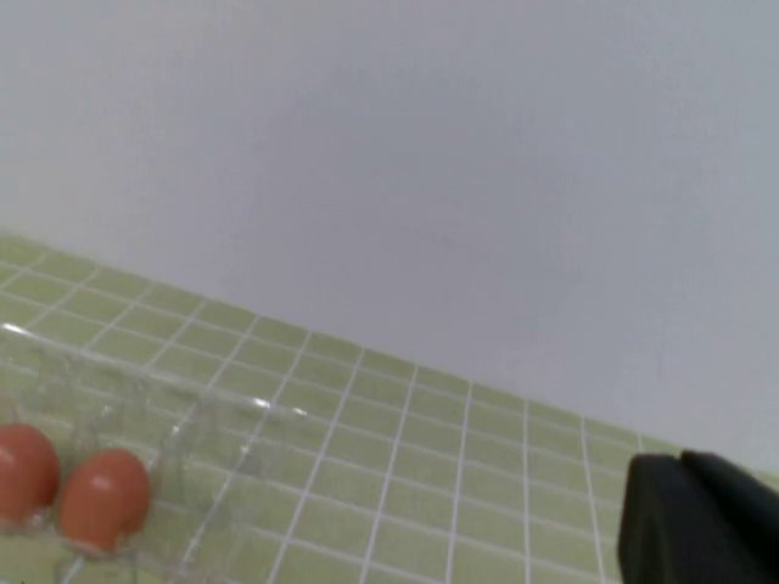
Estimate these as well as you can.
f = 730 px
> In the real world, how wide is the egg at (104, 499)?
A. 10 centimeters
B. 7 centimeters
C. 4 centimeters
C.
> Estimate the camera's range to the egg at (104, 499).
A. 37 centimeters
B. 164 centimeters
C. 18 centimeters
D. 78 centimeters
A.
> How far is the tray at (233, 426) from where the picture was taken?
A. 83 centimeters
B. 50 centimeters
B.
